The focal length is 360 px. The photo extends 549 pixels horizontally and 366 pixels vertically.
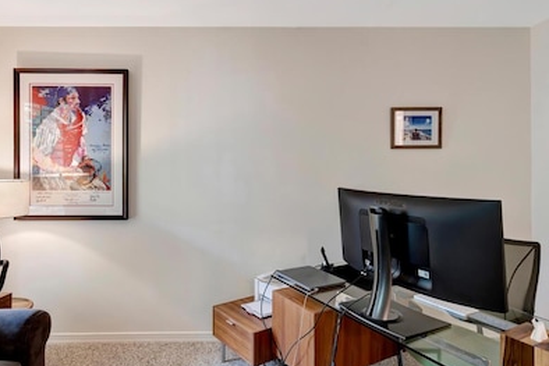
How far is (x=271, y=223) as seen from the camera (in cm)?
275

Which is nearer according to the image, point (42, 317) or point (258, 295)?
point (42, 317)

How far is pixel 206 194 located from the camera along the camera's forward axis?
2.75 metres

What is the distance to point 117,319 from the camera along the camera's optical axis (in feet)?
9.15

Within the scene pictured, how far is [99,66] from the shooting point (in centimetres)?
269

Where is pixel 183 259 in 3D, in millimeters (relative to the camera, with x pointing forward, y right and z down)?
(2775, -690, 574)

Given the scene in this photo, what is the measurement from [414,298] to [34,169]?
8.89 feet

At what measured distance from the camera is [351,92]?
2.69 m

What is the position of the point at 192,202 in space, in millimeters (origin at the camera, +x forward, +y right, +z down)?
(2752, -616, 142)

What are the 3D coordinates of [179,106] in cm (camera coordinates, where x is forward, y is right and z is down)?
(270, -72, -58)

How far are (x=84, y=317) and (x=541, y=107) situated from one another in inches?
146

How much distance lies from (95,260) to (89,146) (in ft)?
2.80

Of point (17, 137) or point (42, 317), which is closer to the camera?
point (42, 317)

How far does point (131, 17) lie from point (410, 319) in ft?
8.38

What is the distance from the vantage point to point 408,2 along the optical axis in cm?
223

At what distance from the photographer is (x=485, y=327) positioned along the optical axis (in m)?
1.63

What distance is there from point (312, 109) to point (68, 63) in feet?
6.08

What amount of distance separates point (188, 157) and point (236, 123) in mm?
443

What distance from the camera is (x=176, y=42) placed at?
268 cm

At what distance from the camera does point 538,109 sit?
101 inches

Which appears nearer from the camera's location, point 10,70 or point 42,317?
point 42,317
